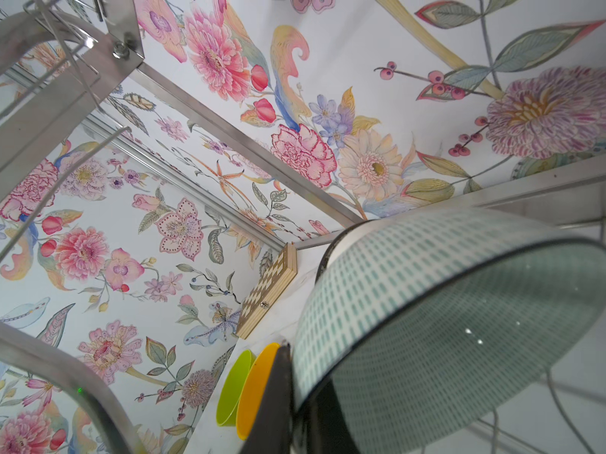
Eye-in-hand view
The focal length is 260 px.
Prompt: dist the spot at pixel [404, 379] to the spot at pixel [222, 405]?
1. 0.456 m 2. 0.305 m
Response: 1

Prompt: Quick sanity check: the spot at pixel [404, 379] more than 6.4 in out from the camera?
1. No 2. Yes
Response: 1

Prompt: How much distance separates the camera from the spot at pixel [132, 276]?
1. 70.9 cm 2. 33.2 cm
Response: 1

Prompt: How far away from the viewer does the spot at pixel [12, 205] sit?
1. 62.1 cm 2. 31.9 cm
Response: 1

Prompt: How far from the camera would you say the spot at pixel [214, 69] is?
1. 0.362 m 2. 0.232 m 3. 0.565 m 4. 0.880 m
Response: 1

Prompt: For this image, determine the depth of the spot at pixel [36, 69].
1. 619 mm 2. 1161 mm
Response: 1

